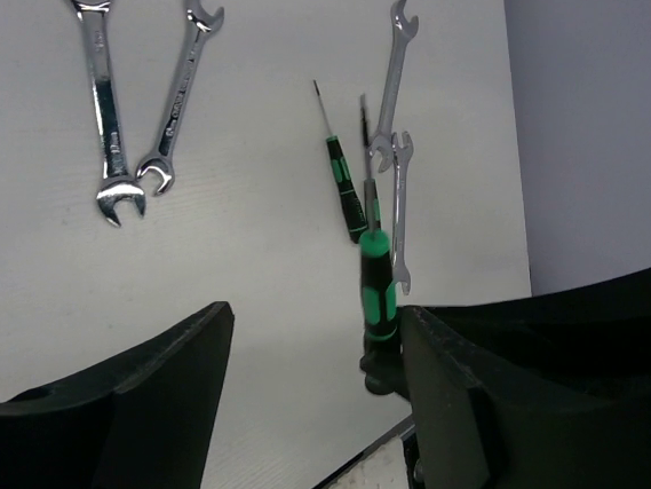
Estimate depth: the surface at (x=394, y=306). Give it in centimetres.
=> 16.4cm
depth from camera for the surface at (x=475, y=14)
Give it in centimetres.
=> 56.0cm
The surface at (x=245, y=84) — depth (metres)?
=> 0.340m
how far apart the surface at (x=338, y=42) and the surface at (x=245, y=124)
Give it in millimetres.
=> 131mm
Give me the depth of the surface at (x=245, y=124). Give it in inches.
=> 13.4in
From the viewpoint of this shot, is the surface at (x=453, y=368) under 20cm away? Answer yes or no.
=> Yes
